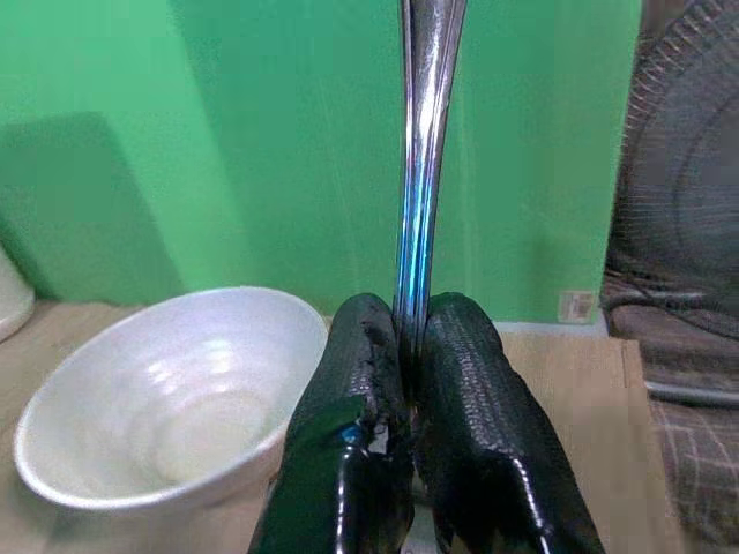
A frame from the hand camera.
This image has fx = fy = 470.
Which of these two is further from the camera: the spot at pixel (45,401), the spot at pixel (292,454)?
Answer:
The spot at pixel (45,401) is the more distant one.
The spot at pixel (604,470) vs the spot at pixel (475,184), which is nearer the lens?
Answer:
That would be the spot at pixel (604,470).
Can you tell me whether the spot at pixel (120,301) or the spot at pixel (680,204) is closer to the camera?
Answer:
The spot at pixel (120,301) is closest.
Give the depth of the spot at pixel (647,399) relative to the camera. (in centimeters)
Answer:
Around 26.1 cm.
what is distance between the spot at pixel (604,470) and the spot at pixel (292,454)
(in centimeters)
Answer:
They're about 22.7 cm apart.
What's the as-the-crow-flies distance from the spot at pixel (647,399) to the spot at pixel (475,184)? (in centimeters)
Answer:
Close to 15.5 cm.
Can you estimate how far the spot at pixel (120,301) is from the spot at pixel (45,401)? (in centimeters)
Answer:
Looks like 20.5 cm.
